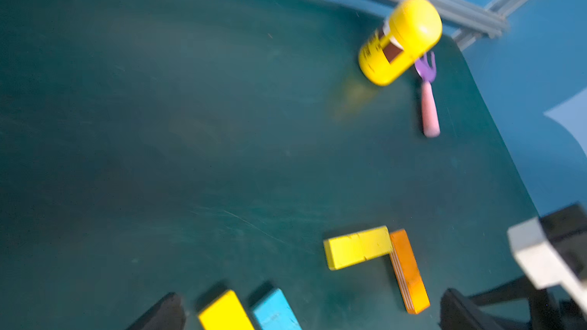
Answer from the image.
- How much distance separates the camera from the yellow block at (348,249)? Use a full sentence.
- The camera's distance to the yellow block at (348,249) comes out to 11.0in.
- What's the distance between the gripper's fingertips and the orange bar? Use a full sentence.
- From the fingertips, the distance to the orange bar comes to 9.9in.
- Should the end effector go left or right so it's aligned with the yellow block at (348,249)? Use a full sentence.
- To center on the yellow block at (348,249), the arm must translate right.
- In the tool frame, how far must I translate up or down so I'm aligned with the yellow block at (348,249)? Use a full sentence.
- The up/down offset of the yellow block at (348,249) from the tool axis, in the gripper's own frame, is 5.3in down.
